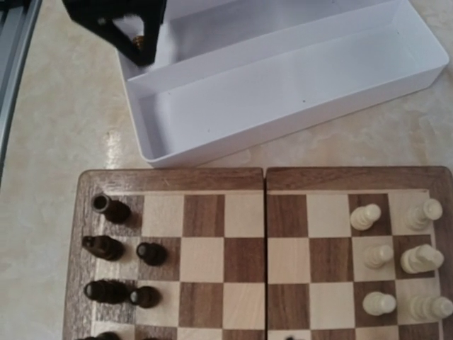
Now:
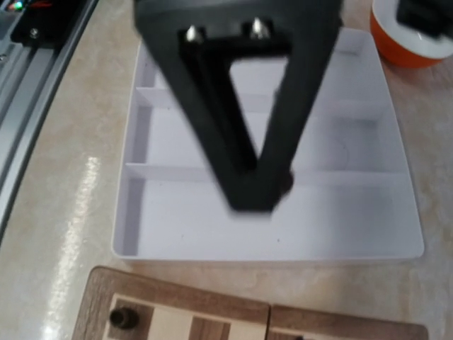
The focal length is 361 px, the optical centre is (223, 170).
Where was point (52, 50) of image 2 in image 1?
[21, 7]
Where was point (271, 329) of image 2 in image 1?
[269, 192]
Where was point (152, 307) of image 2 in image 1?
[142, 196]
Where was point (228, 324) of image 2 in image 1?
[222, 195]
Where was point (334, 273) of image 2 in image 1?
[333, 133]
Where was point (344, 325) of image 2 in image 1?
[351, 176]
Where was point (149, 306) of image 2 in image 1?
[139, 195]
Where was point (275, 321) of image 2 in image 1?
[272, 184]
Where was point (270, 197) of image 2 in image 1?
moved
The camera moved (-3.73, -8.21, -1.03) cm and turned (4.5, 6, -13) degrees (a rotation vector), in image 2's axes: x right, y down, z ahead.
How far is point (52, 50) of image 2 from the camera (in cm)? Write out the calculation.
Same point in image 1: (21, 7)
Lens distortion: too large to triangulate
Estimated depth ≈ 38.5 cm
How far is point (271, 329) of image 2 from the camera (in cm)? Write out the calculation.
Same point in image 1: (269, 192)
Lens distortion: too large to triangulate
Estimated depth ≈ 26.3 cm
